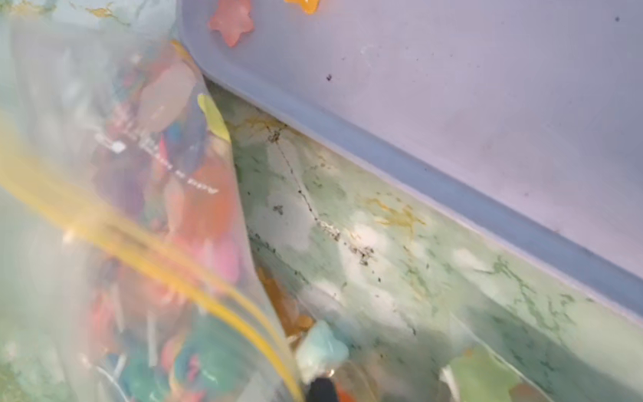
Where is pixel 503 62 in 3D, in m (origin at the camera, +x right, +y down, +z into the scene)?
(0.064, -0.046, 0.181)

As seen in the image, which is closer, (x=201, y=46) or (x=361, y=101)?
(x=361, y=101)

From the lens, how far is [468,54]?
0.184 m

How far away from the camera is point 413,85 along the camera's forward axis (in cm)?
19.2

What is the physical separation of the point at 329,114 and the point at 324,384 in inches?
4.94

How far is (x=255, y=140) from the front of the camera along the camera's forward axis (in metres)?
0.222

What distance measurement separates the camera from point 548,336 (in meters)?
0.188

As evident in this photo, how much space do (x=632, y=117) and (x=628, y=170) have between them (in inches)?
0.62

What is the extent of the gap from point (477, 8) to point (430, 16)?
0.054 ft

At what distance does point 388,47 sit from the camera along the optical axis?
7.63 inches

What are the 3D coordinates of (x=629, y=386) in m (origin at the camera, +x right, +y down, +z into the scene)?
(0.097, 0.053, 0.181)

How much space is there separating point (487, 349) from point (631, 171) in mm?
70

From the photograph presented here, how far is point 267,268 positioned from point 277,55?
0.085m

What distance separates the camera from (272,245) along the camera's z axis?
0.224 meters

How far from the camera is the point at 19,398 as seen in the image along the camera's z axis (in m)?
0.287

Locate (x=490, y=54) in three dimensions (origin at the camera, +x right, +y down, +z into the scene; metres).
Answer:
(0.060, -0.050, 0.182)

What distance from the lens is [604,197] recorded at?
0.176 m

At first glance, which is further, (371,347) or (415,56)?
(371,347)

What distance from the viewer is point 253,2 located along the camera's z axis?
210 mm

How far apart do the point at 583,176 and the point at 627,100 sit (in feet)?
0.086

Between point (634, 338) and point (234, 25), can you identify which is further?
point (234, 25)
